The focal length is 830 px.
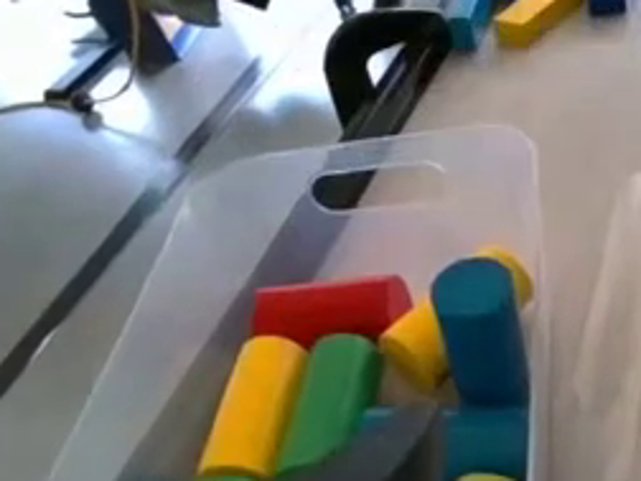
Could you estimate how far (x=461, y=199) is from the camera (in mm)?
417

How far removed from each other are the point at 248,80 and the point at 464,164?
234.3 cm

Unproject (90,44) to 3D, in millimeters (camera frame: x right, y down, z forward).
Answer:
(-750, -657, 3065)

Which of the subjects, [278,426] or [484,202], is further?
[484,202]

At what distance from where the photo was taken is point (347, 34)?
1.757 feet

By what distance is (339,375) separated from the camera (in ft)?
1.031

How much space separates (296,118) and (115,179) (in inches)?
20.08

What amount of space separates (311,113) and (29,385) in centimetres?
100.6

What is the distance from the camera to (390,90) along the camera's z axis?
0.504m

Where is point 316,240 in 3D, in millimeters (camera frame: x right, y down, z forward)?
(0, 0, 413)

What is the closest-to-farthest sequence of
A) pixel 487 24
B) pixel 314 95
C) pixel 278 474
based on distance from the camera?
pixel 278 474
pixel 487 24
pixel 314 95

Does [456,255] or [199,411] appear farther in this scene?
[456,255]

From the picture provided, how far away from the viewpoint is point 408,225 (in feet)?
1.370

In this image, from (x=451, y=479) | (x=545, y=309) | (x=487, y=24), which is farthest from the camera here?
(x=487, y=24)

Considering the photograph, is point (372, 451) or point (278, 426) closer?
point (372, 451)

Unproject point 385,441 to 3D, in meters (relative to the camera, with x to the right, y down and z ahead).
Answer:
(0.007, 0.021, 0.085)

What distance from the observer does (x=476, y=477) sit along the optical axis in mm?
259

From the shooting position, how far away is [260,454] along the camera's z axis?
11.90 inches

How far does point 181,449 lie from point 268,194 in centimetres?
11.3

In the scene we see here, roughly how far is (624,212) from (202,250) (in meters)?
0.191

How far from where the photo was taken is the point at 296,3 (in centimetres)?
295.1

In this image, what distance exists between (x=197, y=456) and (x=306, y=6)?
2.722m

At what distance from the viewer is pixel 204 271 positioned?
356mm
